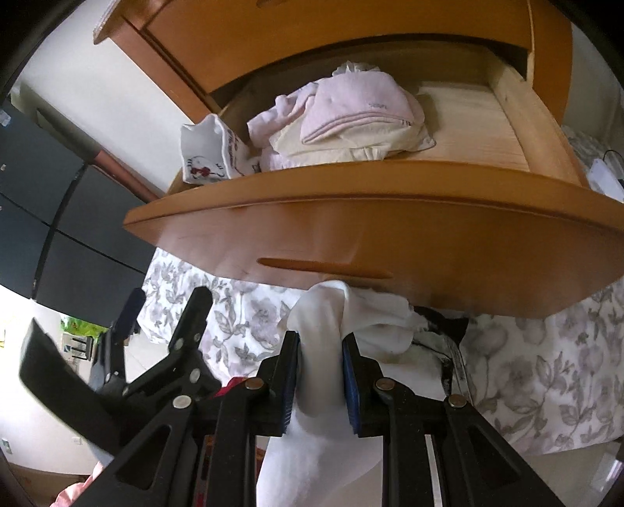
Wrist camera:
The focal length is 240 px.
(1) Ranking pixel (372, 424) and the open drawer at (351, 218) by distance from the camera, which comes out farther?
Solution: The open drawer at (351, 218) is further away.
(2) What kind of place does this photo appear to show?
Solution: It looks like a room in a home, with wooden furniture and floral fabric.
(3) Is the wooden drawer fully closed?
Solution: No, it's open.
(4) Does the camera see pixel (338, 265) from a shorter distance than pixel (277, 161)?
Solution: Yes.
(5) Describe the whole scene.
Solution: A black two-fingered gripper is at a piece of white cloth in front of an open wooden drawer. Folded pink and cream fabric items sit inside the drawer, and a grey-and-white floral fabric lies beneath it. Dark grey panels and a pale wall can be seen on the left.
